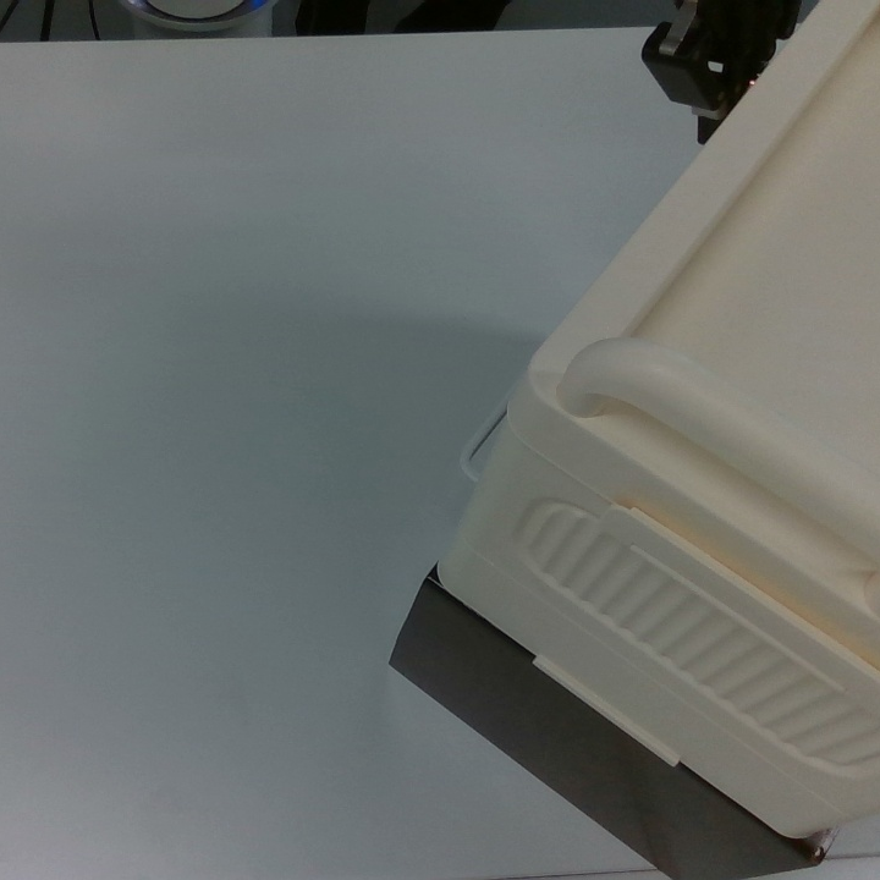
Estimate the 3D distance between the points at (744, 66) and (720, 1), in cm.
7.7
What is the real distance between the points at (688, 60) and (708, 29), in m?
0.032
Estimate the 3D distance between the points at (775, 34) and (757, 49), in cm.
1.9
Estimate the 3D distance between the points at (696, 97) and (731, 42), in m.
0.032
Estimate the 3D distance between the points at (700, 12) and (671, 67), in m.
0.029
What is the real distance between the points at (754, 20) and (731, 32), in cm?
3.3
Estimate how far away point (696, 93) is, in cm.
57.8
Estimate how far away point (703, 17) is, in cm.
55.3
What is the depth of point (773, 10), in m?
0.581
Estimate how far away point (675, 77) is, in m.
0.572
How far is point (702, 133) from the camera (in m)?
0.627
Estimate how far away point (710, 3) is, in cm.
54.5
